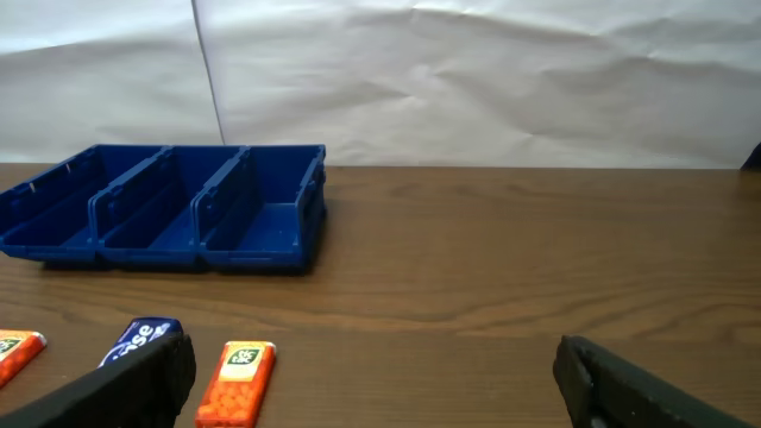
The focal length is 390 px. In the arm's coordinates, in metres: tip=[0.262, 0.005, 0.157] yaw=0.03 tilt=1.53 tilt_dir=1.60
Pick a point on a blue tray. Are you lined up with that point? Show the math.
Blue tray: at (133, 206)
Spot straight below the gripper: below the image
Error right in the image: about -0.262 m
Error up in the image: about 0.278 m
Image right, in the arm's axes = (cos(yaw), sin(yaw)) = (cos(0.03), sin(0.03)) = (1.000, 0.030)
Image up, in the arm's axes = (-sin(yaw), cos(yaw)) = (-0.030, 1.000)
Move = error right * image right + error up * image up = -0.262 * (1.000, 0.030) + 0.278 * (-0.030, 1.000) = (-0.270, 0.270) m
Target = tip + move = (0.262, 0.005) + (-0.270, 0.270) = (-0.008, 0.275) m
Distance to move = sqrt((-0.270)^2 + 0.270^2) = 0.382 m
Lined up (within 0.02 m)? 0.382 >= 0.02, so no
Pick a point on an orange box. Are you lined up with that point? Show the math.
Orange box: at (231, 403)
Spot straight below the gripper: below the image
Error right in the image: about -0.100 m
Error up in the image: about 0.081 m
Image right, in the arm's axes = (cos(yaw), sin(yaw)) = (cos(0.03), sin(0.03)) = (1.000, 0.030)
Image up, in the arm's axes = (-sin(yaw), cos(yaw)) = (-0.030, 1.000)
Move = error right * image right + error up * image up = -0.100 * (1.000, 0.030) + 0.081 * (-0.030, 1.000) = (-0.102, 0.078) m
Target = tip + move = (0.262, 0.005) + (-0.102, 0.078) = (0.160, 0.083) m
Distance to move = sqrt((-0.102)^2 + 0.078^2) = 0.128 m
Lined up (within 0.02 m)? 0.128 >= 0.02, so no
